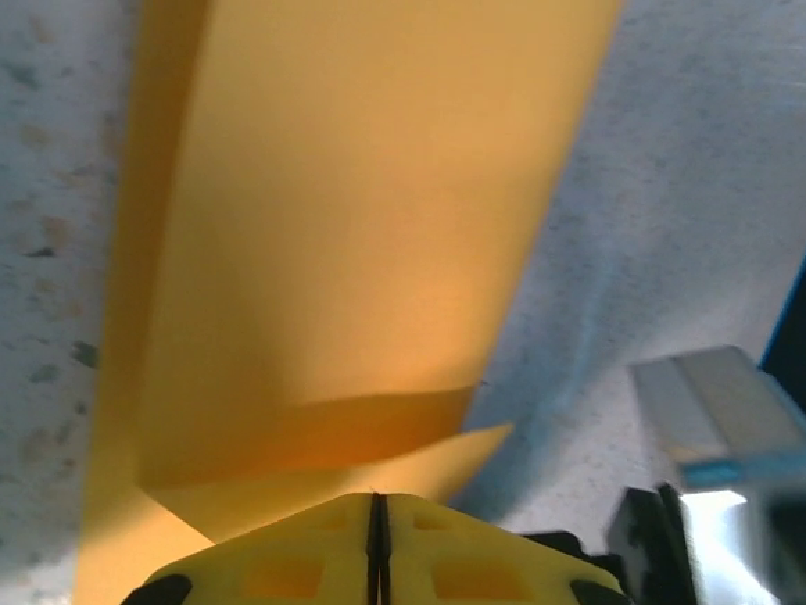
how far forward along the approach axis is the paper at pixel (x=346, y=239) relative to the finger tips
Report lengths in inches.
1.2 in
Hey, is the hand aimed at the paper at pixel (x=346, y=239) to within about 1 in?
No
